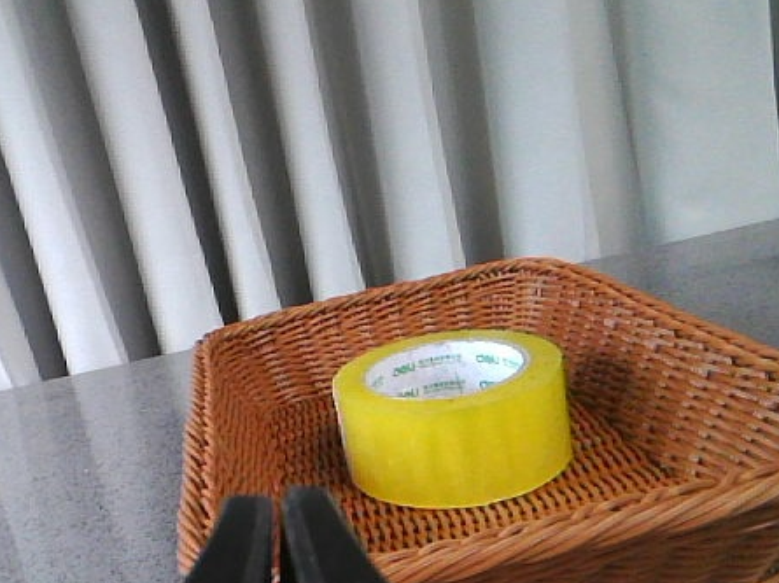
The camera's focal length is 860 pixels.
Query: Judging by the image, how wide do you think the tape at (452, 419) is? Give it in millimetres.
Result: About 109mm.
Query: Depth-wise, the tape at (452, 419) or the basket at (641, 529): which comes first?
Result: The basket.
